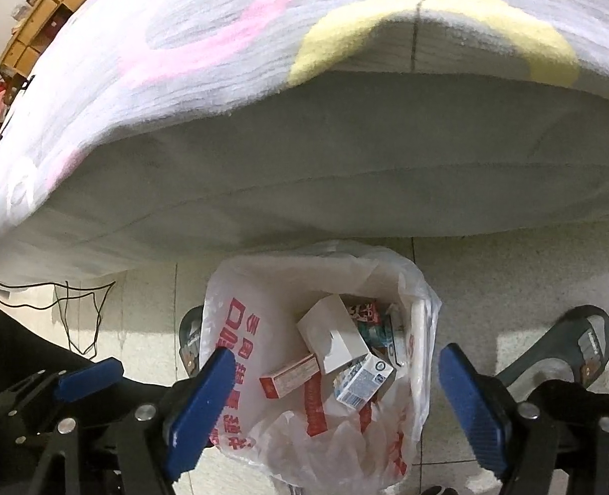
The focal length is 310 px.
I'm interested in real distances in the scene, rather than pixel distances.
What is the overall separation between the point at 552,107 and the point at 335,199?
0.489 ft

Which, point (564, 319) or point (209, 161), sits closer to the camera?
point (209, 161)

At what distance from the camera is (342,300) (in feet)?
1.415

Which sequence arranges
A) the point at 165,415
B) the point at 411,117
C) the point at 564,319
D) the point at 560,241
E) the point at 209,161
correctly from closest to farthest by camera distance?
the point at 165,415 < the point at 411,117 < the point at 209,161 < the point at 564,319 < the point at 560,241

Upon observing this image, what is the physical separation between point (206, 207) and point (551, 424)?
225 mm

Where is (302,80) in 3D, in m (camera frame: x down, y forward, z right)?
(-0.048, 0.080, -0.002)

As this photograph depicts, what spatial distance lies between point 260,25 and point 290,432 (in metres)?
0.350

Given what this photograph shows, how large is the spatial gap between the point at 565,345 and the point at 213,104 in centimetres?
47.3

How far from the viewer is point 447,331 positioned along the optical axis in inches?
16.45

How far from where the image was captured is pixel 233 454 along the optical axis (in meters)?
0.267

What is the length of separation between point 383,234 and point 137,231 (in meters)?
0.227

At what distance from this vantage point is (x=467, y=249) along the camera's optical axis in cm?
43.5

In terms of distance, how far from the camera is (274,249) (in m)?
0.319

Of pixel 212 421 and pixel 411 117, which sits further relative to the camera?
pixel 411 117

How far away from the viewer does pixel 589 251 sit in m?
0.350

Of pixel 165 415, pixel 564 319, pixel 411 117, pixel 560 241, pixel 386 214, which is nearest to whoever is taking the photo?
pixel 165 415

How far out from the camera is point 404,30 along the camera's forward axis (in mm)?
64

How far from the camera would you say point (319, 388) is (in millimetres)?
438

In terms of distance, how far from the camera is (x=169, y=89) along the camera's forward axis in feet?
0.291

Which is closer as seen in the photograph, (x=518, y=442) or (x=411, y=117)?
(x=518, y=442)

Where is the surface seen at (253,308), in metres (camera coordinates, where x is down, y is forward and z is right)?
(0.075, 0.380, -0.064)

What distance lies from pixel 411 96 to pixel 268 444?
33.5 cm

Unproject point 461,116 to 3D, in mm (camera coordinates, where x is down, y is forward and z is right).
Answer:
(-59, 114, 67)
